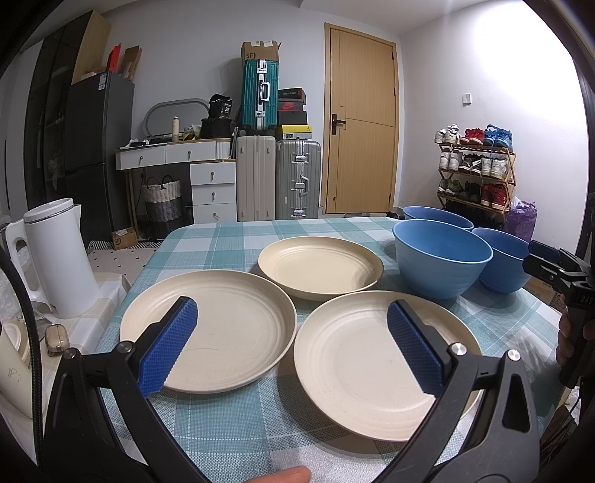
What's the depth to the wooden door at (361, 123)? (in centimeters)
266.2
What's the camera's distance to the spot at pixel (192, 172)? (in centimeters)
182.8
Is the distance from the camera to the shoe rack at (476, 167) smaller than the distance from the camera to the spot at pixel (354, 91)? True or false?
True.
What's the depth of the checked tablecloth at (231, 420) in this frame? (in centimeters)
15.1
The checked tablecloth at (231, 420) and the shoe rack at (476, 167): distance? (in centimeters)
224.5
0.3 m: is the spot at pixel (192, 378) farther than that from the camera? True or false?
False.
